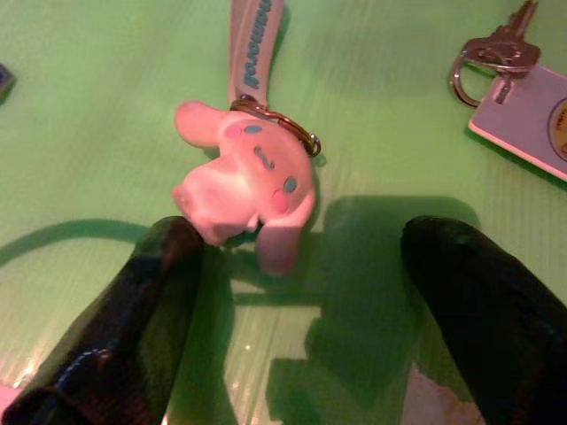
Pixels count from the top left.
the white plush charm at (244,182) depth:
9.5 centimetres.
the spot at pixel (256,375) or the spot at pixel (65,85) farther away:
The spot at pixel (65,85).
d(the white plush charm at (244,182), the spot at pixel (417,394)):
7.1 centimetres.
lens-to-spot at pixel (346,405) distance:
9.1 centimetres.
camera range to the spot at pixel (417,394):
9.2 centimetres.
